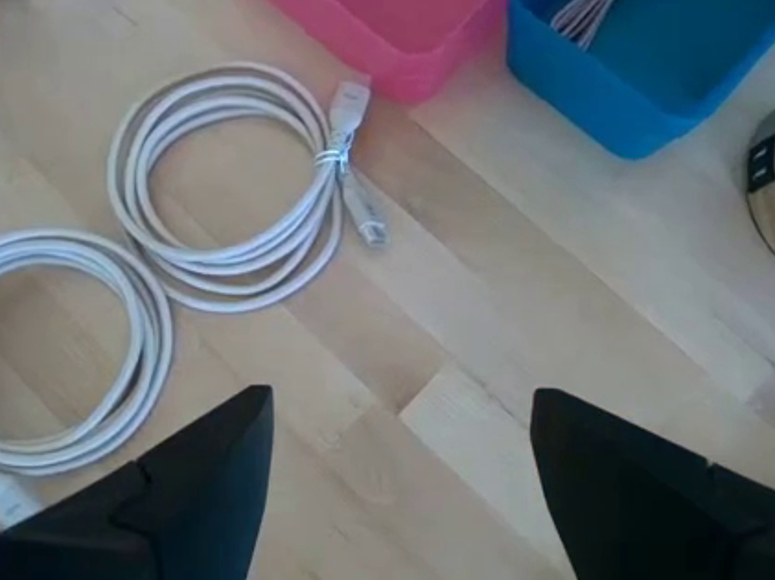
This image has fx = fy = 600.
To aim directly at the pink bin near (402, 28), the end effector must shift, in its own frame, up.
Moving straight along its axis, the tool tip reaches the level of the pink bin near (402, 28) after 33.2 cm.
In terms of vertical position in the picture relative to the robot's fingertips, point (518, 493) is further down.
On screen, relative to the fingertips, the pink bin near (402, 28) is higher.
